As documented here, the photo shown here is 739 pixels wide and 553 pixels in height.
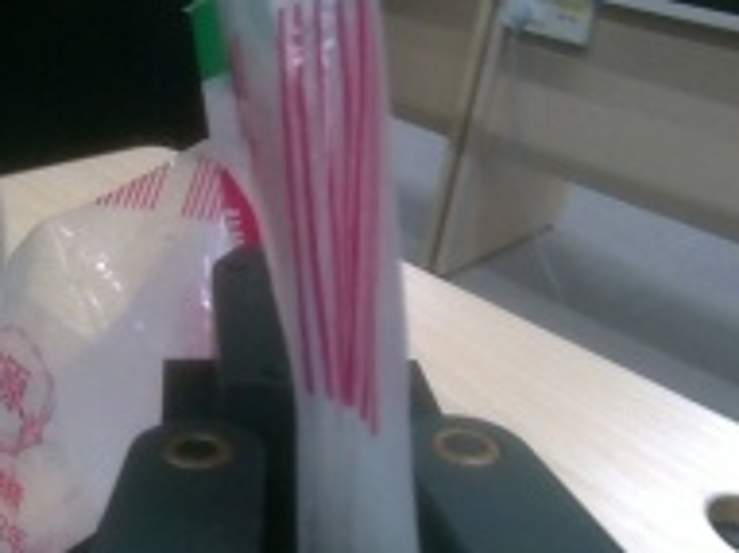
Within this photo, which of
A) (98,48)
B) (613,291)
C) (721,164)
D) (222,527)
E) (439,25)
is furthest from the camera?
(613,291)

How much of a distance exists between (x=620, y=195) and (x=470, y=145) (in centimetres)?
30.8

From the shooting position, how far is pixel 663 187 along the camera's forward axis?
5.594 feet

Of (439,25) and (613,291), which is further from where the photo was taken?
(613,291)

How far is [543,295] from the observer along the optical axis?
201.3cm

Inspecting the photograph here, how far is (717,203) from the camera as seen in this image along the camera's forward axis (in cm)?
166.3

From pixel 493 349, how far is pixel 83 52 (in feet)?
2.041

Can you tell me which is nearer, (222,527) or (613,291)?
(222,527)

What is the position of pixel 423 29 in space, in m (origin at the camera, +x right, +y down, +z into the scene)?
(0.108, -0.524, 1.820)

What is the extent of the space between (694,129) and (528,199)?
1.816ft

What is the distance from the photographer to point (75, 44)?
0.902 m

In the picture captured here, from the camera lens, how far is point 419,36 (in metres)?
1.835

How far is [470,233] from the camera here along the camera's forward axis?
6.560 ft

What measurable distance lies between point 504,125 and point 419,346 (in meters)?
1.374

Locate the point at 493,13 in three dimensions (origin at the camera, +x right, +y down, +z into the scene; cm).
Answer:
(23.6, -51.9, 172.2)

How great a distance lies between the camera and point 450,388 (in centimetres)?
49.9

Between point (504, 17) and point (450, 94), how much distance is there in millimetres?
192

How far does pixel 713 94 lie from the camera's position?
1601 millimetres

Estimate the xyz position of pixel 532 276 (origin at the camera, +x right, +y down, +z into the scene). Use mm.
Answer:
(369, -1, 2093)

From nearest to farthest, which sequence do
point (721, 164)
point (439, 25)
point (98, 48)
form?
point (98, 48), point (721, 164), point (439, 25)

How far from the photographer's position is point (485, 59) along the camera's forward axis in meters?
1.758

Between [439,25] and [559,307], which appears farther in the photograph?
[559,307]

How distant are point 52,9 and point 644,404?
698mm
